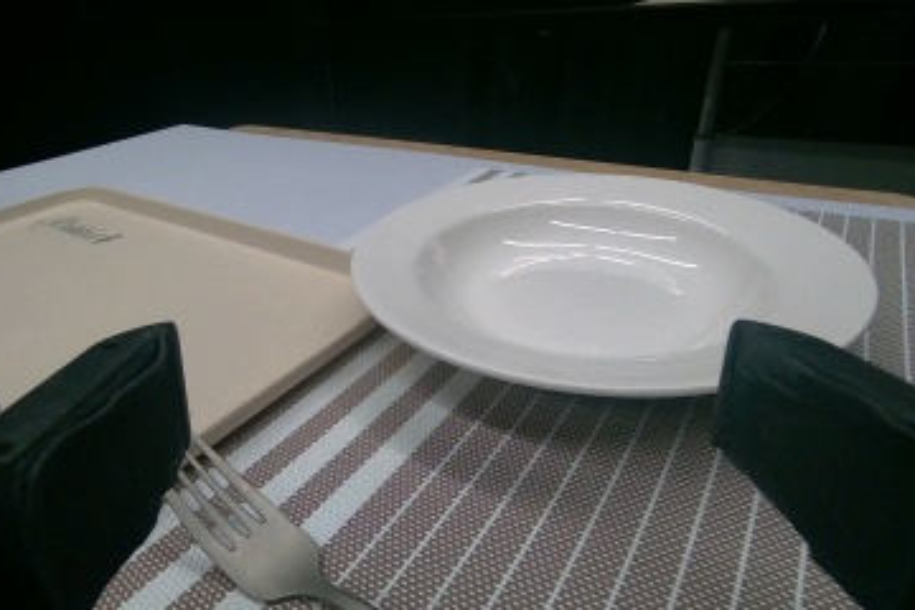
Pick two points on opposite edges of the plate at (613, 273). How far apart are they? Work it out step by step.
Actual span ≈ 19.8 cm
Edge pixels: (351, 272), (876, 299)
Apparent span = √((876 - 351)² + (299 - 272)²) = 526 px
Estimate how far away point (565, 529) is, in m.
0.162
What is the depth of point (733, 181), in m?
0.463
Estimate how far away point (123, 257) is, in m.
0.367
